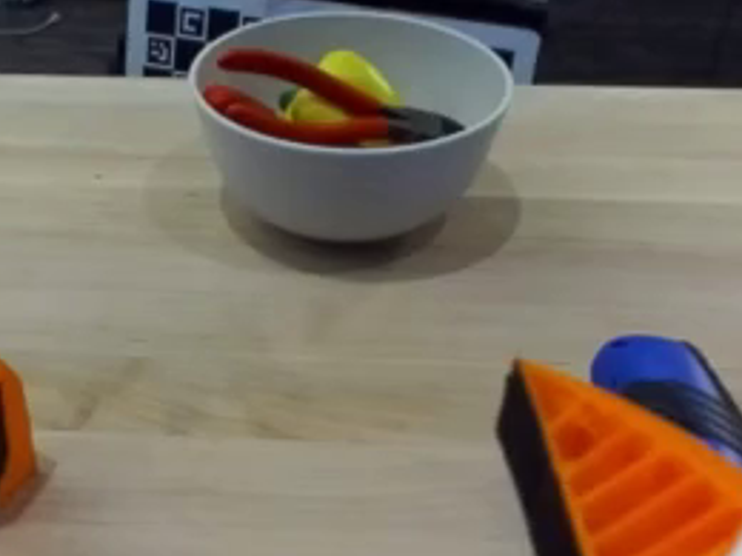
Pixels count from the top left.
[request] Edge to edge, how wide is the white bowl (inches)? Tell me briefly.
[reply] It's about 5.0 inches across.
